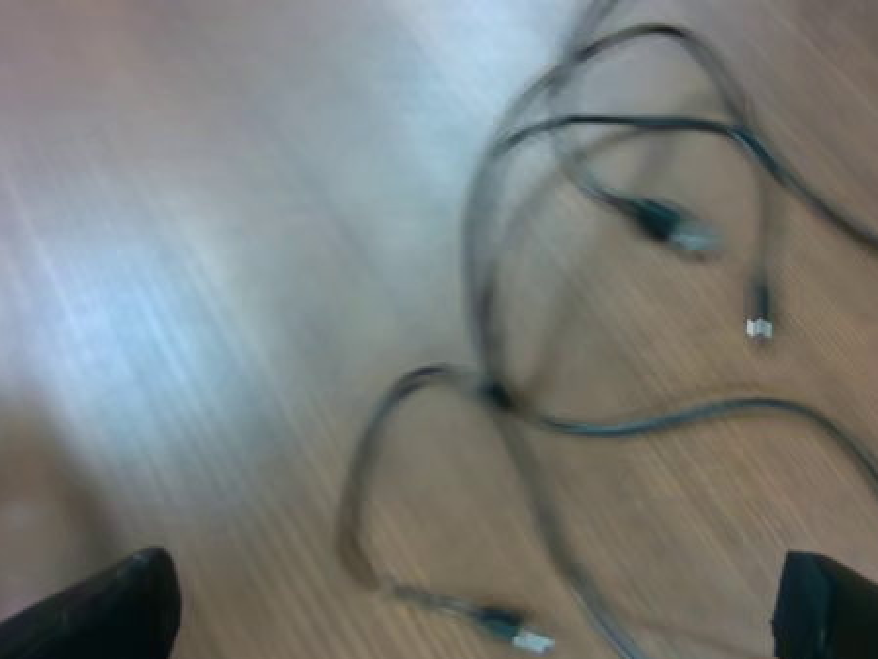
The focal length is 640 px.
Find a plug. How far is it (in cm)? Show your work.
Pixel: (663, 221)
Edge pixels: (623, 202), (716, 248)
Size in the image = √((716 - 623)² + (248 - 202)²) = 104 px
Actual size ≈ 4.4 cm
Distance = focal length × actual size / size in the image = 640 × 4.4 / 104 = 27.1 cm
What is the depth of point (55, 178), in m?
0.33
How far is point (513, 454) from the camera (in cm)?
27.4
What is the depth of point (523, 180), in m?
0.28
